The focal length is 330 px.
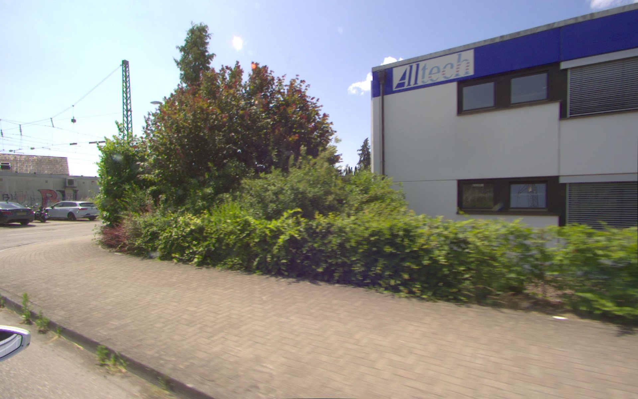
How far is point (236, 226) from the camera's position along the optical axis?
6.26m

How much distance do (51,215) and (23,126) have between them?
774 inches

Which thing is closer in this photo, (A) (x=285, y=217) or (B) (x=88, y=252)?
(A) (x=285, y=217)

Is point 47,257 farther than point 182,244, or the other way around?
point 47,257

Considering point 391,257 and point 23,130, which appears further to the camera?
point 23,130

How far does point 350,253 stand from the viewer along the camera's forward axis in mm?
5186

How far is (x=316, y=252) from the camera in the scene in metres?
5.44

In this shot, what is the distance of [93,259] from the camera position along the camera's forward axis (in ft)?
26.3

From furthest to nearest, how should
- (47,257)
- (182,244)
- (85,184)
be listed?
(85,184), (47,257), (182,244)

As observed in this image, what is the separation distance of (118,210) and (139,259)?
3.70 metres

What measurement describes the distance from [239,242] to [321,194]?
6.12 feet

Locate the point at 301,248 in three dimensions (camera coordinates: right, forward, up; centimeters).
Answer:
(-31, 561, -72)

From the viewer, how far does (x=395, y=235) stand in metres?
4.72

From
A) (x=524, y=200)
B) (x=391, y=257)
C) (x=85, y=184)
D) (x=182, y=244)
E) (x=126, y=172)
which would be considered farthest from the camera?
(x=85, y=184)

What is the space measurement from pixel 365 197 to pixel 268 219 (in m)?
2.48

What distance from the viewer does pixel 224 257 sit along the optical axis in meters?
6.66

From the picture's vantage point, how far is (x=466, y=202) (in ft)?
33.2

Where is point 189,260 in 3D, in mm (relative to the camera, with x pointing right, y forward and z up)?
(-2843, 7155, -1154)

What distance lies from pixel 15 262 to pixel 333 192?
8167 mm

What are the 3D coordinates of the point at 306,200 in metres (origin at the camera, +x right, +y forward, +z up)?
(-0.26, 6.52, 0.10)

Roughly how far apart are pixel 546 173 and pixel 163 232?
9.79 meters

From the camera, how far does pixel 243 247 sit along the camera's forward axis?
251 inches

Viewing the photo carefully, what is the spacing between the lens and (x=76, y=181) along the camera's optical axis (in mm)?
29192
